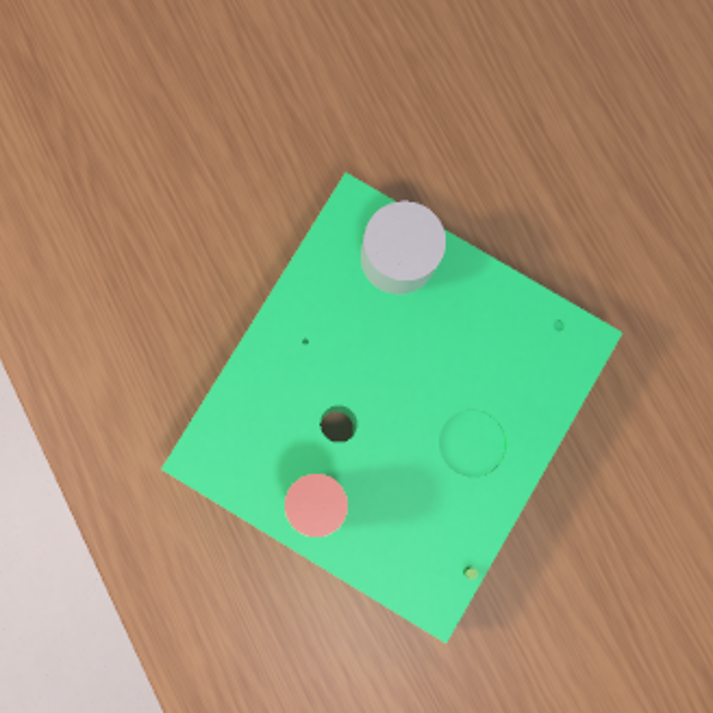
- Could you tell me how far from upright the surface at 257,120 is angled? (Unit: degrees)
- 90°.
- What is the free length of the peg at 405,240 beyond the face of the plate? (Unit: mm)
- 30mm.
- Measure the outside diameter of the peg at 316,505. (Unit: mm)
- 33mm.
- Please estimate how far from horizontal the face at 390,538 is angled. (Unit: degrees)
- 0°.
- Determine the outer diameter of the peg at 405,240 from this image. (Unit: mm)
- 48mm.
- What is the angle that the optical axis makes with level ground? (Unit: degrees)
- 80°.
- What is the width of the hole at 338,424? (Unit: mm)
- 23mm.
